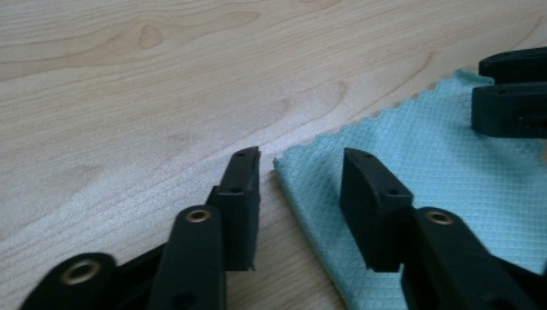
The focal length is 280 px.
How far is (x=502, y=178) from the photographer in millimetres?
132

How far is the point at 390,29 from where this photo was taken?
16.7 cm

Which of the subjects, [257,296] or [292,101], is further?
[292,101]

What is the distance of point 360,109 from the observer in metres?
0.138

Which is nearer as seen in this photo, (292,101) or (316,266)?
(316,266)

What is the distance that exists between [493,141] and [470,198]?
49 millimetres

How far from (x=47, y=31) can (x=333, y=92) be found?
0.447ft

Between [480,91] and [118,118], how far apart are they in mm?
156

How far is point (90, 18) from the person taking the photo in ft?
0.439

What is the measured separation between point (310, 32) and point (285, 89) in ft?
0.141

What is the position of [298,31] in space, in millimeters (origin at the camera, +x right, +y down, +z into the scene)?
(14, -68, 153)

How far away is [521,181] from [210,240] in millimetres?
149

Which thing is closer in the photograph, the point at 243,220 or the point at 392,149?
the point at 243,220

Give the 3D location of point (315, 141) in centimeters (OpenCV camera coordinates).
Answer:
(1.7, -0.6, 11.6)

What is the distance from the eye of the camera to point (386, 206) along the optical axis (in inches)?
2.71

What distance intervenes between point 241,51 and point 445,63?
118 mm

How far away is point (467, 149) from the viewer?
13.2cm

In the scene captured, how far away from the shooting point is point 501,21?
18.9cm

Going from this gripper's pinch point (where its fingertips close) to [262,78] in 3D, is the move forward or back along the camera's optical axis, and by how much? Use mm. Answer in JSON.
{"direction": "forward", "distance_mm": 23}

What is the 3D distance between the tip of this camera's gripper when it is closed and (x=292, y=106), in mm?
36

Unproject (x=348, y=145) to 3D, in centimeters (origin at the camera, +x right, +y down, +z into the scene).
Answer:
(2.9, -0.4, 11.0)

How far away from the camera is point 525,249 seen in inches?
3.95

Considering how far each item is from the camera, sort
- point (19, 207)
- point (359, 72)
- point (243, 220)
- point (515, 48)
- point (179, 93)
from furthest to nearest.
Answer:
point (515, 48)
point (359, 72)
point (179, 93)
point (19, 207)
point (243, 220)

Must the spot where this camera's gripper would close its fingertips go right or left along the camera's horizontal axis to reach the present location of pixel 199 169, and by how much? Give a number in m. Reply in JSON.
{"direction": "left", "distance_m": 0.039}

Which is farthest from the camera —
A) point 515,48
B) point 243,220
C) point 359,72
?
point 515,48

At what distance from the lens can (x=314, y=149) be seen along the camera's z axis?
10.5 centimetres

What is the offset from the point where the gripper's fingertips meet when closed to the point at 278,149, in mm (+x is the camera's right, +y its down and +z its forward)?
(-8, -10, 8)
